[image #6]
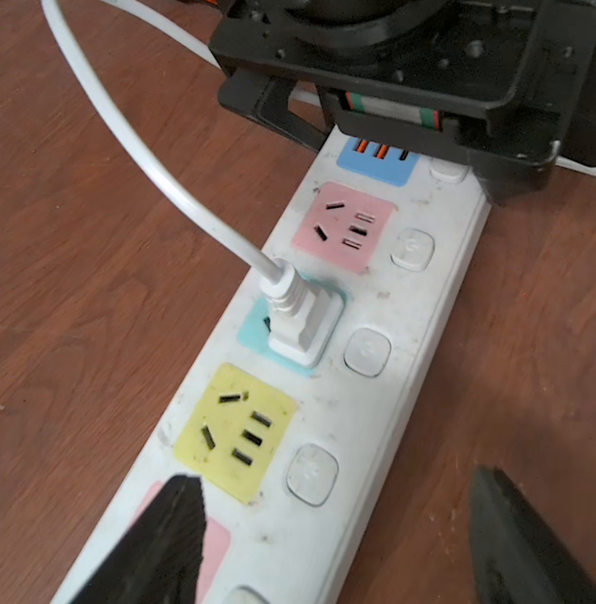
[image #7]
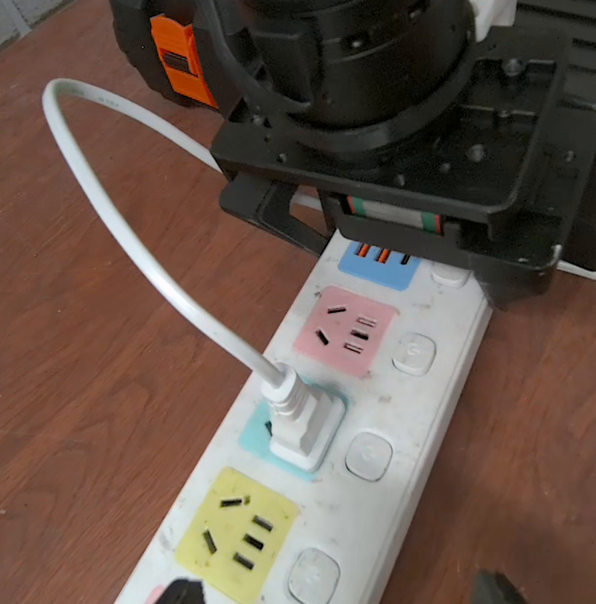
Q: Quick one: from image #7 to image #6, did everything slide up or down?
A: Up.
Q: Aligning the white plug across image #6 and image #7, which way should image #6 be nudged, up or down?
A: Down.
